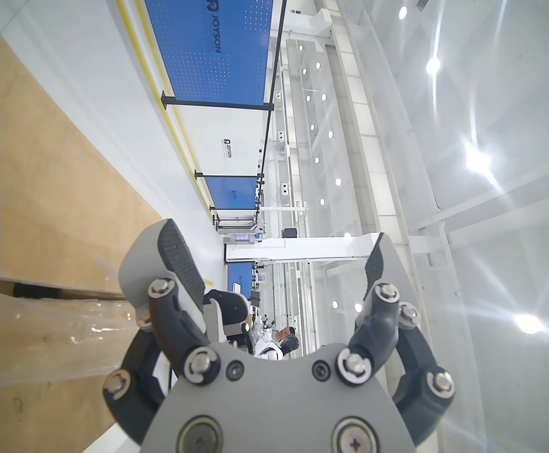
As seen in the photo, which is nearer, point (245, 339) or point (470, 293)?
point (245, 339)

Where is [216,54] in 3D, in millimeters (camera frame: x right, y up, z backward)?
(-553, 1488, -1702)

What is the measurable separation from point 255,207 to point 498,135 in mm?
5039

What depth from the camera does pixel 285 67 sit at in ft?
32.226

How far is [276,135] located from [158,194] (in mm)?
8432

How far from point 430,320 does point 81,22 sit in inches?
298.01

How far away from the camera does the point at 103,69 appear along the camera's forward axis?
1167 mm

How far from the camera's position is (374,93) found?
8.157 meters

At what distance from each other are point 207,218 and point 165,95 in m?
2.682

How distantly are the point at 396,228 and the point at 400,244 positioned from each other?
595 millimetres

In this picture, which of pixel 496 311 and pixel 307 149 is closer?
pixel 496 311

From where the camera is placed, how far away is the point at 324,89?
9580 mm

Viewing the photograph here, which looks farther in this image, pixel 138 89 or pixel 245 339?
pixel 138 89

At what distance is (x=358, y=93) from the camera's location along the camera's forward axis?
856.7cm

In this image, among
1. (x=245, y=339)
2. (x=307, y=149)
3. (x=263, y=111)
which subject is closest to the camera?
(x=245, y=339)

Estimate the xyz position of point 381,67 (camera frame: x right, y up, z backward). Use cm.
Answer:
(404.0, 636.1, -780.2)

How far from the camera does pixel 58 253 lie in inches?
4.86

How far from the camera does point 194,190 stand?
347.6cm

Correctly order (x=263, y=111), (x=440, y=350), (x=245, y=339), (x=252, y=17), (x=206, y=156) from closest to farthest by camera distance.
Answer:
(x=245, y=339) → (x=252, y=17) → (x=263, y=111) → (x=206, y=156) → (x=440, y=350)

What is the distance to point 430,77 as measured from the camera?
5.039 m

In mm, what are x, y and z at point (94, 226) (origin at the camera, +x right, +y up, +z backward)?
(-151, 0, -159)

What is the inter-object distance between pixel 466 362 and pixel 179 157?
6.841 meters

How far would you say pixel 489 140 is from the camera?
376.4cm
